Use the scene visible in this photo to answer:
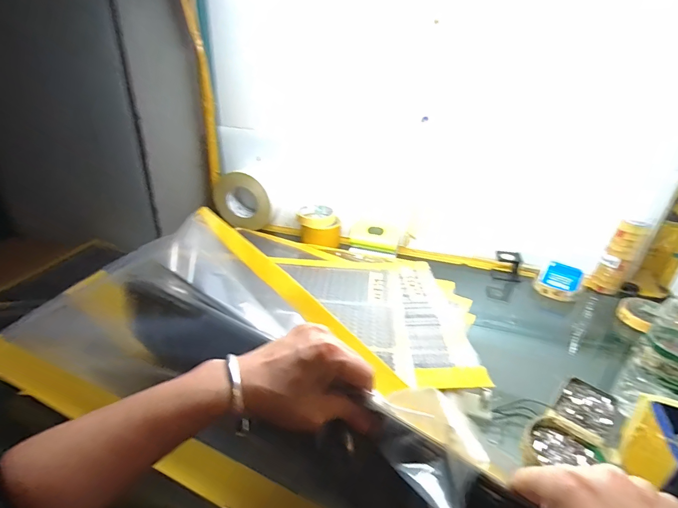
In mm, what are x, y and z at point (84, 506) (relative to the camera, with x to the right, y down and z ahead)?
(-164, 163, 240)

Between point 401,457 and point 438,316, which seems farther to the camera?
point 438,316

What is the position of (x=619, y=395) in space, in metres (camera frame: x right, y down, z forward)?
(0.367, 0.186, 0.487)

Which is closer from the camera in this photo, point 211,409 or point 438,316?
point 211,409

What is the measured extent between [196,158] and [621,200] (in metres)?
1.125

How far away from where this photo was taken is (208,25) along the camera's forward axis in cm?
74.0

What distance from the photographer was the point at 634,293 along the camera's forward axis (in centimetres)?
73.7

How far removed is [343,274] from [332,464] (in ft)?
1.390

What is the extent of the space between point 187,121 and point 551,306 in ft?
3.486

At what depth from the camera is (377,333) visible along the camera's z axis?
57.5 centimetres

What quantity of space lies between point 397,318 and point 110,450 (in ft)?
1.451

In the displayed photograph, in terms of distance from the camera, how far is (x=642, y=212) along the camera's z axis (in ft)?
2.484

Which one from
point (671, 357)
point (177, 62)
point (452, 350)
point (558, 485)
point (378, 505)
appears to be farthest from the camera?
point (177, 62)

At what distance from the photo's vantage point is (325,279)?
2.352 feet

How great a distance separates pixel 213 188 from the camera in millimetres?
893

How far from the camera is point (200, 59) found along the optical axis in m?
0.754

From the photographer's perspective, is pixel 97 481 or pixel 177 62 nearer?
pixel 97 481

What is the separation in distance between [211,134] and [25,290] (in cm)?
77.9

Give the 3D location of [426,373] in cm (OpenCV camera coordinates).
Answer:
(12.0, 16.3, 50.9)

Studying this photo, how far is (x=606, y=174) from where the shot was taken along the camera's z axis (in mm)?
820

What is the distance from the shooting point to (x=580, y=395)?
1.583 feet

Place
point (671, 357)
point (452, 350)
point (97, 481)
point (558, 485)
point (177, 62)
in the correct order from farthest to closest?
1. point (177, 62)
2. point (452, 350)
3. point (671, 357)
4. point (97, 481)
5. point (558, 485)

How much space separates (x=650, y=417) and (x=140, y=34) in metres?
1.169
